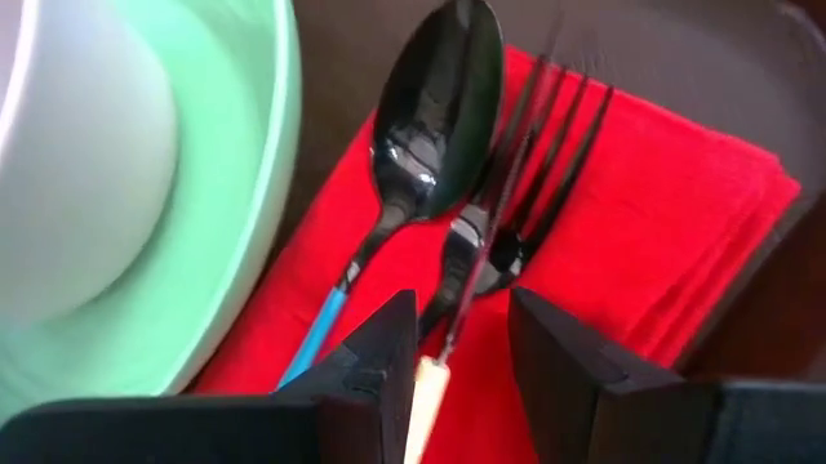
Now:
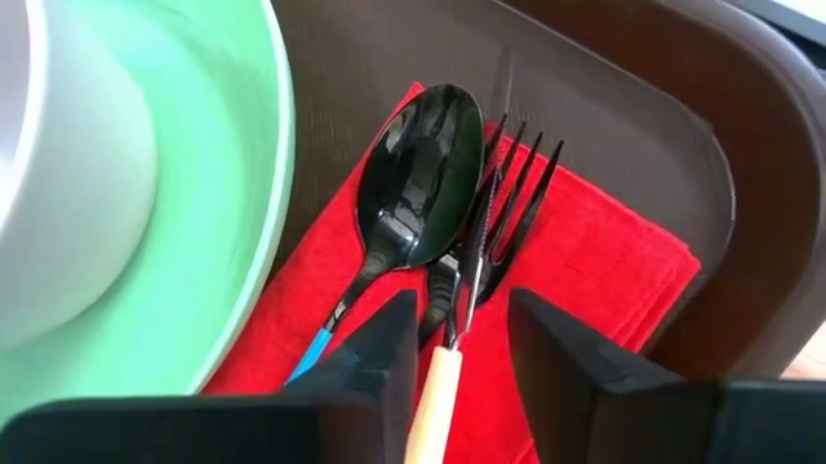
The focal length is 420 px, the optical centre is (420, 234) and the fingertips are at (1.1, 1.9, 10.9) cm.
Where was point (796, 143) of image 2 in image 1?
out of view
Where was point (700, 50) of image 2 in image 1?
out of view
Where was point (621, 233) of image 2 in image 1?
[693, 156]
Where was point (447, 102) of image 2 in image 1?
[463, 19]
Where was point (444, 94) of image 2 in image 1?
[460, 11]
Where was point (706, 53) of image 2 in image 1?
out of view
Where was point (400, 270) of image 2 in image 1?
[419, 221]
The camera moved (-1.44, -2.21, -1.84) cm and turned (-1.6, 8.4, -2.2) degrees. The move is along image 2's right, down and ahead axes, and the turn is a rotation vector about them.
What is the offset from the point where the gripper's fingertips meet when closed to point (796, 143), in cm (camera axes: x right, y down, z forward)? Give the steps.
Match in image 1: out of view, so can't triangulate
Estimated depth ≈ 12.1 cm
Right of the camera ≈ 11.0 cm
Down from the camera ≈ -2.7 cm
From the fingertips = (right, down, depth) - fingertips = (11.0, -2.7, 12.1) - (1.1, 1.9, 10.9) = (9.9, -4.6, 1.2) cm
Between the fingers? no
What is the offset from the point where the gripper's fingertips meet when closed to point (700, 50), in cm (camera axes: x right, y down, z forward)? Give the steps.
Match in image 1: out of view, so can't triangulate
Estimated depth ≈ 13.3 cm
Right of the camera ≈ 9.0 cm
Down from the camera ≈ -5.9 cm
From the fingertips = (right, down, depth) - fingertips = (9.0, -5.9, 13.3) - (1.1, 1.9, 10.9) = (7.9, -7.8, 2.4) cm
Between the fingers? no
